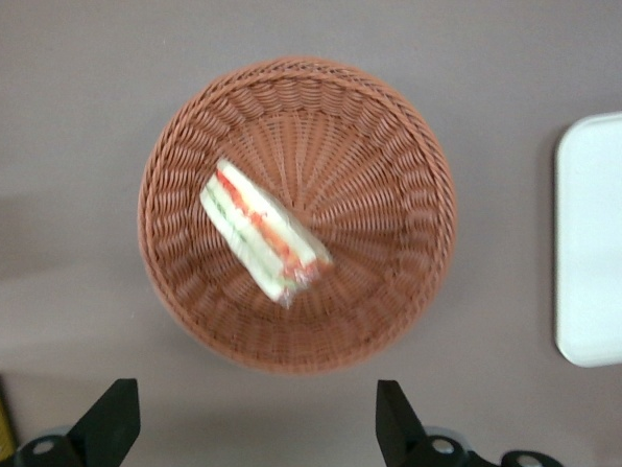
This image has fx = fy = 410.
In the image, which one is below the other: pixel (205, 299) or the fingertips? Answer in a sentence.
In the image, the fingertips are below pixel (205, 299).
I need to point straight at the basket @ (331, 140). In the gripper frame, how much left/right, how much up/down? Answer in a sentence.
The alignment correction needed for the basket @ (331, 140) in the tool frame is 2.1in right and 4.9in up.
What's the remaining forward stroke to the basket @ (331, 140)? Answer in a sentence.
Counting only the direction the gripper points, the basket is ahead of the jaw tips by 10.0in.
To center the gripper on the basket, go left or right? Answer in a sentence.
To bring the tool in line with the basket, nudge it right.
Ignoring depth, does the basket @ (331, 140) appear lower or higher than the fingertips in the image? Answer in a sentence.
The basket @ (331, 140) is higher in the image.
